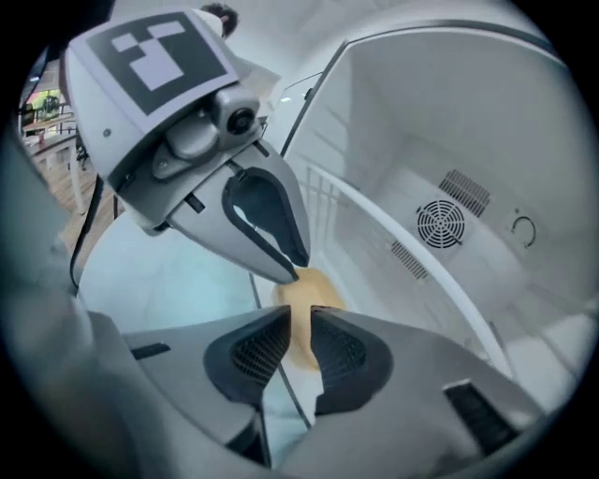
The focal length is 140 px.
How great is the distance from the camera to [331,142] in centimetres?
20.0

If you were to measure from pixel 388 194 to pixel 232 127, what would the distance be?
0.293m

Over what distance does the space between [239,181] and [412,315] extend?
33.7 centimetres

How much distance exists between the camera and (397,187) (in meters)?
0.247

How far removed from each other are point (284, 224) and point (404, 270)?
0.816ft

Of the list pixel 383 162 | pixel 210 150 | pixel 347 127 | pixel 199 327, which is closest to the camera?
pixel 199 327

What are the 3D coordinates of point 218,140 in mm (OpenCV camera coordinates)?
(-59, -69, 82)

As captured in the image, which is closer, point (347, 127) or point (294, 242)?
point (294, 242)

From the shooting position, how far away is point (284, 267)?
11.8cm

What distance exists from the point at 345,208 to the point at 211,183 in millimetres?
281

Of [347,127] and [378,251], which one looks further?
[378,251]

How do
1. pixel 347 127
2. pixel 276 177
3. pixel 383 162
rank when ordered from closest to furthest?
pixel 276 177
pixel 347 127
pixel 383 162

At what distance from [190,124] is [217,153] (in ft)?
0.097

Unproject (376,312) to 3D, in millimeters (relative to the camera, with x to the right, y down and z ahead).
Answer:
(155, 153, 247)

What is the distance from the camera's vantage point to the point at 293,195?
0.128 meters

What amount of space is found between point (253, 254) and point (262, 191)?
0.060m

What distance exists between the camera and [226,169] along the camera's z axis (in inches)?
3.78

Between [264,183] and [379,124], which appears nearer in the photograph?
[264,183]

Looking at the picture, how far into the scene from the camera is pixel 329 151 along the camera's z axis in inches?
8.19

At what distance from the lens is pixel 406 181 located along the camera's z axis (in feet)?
0.768

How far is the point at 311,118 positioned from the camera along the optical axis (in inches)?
6.46

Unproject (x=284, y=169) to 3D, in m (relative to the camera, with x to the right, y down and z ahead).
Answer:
(-0.015, -0.063, 0.124)

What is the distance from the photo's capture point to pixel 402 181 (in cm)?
23.9
